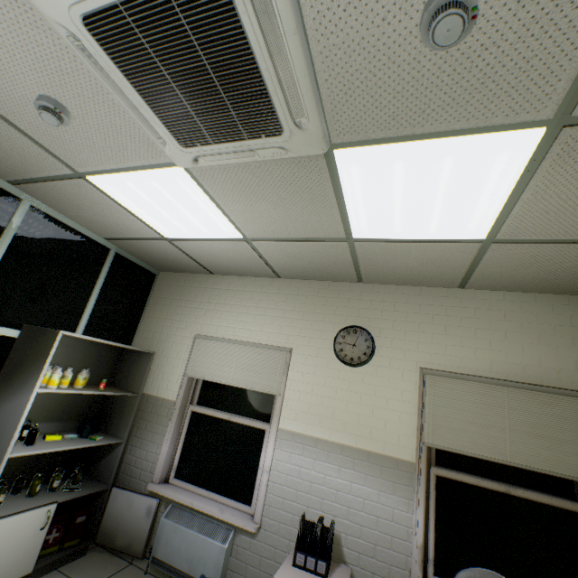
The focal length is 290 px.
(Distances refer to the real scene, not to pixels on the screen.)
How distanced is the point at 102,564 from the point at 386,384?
341 cm

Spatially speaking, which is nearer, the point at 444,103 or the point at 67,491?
the point at 444,103

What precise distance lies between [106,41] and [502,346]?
3501 millimetres

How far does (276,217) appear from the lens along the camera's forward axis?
234cm

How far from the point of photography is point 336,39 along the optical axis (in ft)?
3.58

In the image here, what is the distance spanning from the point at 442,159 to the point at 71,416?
4.29 meters

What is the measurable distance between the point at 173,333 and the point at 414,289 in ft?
10.2

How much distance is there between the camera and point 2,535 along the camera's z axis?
7.57 feet

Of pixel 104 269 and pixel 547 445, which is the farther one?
pixel 104 269

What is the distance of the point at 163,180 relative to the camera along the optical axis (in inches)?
84.6

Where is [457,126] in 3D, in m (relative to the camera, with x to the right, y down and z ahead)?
(0.77, -0.75, 1.33)

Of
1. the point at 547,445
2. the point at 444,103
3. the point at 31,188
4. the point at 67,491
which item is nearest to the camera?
the point at 444,103

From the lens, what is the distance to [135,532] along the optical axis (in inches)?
120

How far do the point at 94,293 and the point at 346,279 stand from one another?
9.88 ft

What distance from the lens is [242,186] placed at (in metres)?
2.04

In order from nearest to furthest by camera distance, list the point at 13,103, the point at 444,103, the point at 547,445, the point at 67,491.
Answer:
1. the point at 444,103
2. the point at 13,103
3. the point at 547,445
4. the point at 67,491

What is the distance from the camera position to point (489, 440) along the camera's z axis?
8.01 ft

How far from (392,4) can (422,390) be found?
2782mm

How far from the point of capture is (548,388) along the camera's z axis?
2430 millimetres

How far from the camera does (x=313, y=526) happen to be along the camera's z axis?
2564 millimetres

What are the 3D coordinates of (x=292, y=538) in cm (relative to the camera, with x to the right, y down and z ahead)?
(3, 231, 268)

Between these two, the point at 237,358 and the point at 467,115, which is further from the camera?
the point at 237,358

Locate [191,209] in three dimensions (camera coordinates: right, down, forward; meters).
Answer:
(-0.83, -0.68, 2.47)
